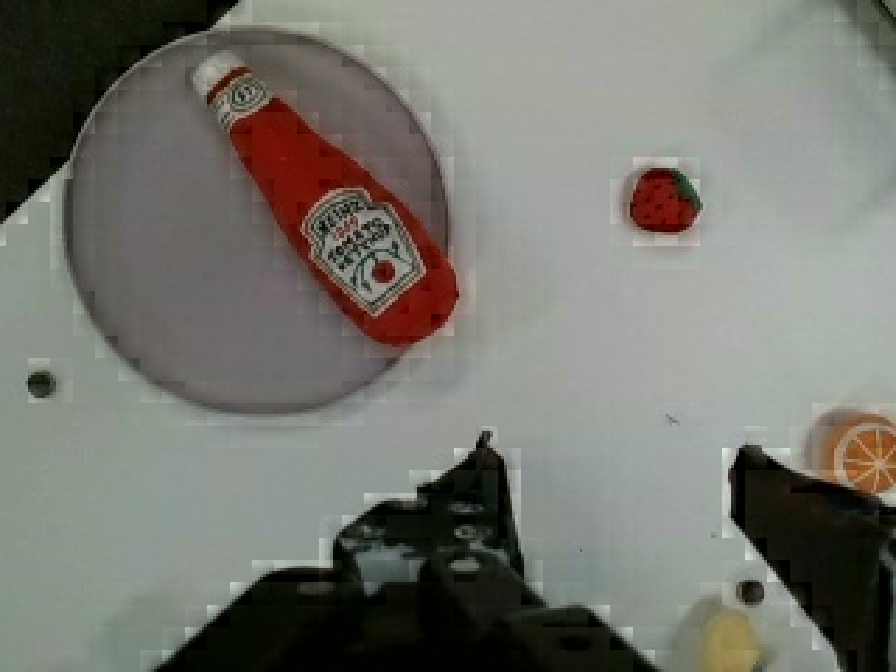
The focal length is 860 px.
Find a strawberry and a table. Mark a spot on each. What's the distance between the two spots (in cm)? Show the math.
Strawberry: at (665, 200), depth ≈ 55.7 cm
Table: at (578, 323), depth ≈ 56.0 cm
Gap in the image plane ≈ 9.7 cm
Depth gap = 56.0 − 55.7 = 0.3 cm
Distance = √(gap in the image plane² + depth gap²) = √(9.7² + 0.3²) = 9.7 cm
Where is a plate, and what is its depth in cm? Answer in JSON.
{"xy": [155, 295], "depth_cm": 53.0}
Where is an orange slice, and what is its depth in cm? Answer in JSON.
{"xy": [869, 452], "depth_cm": 56.0}
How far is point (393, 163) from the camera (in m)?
0.54
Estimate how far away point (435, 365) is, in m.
0.55
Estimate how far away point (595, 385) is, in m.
0.56
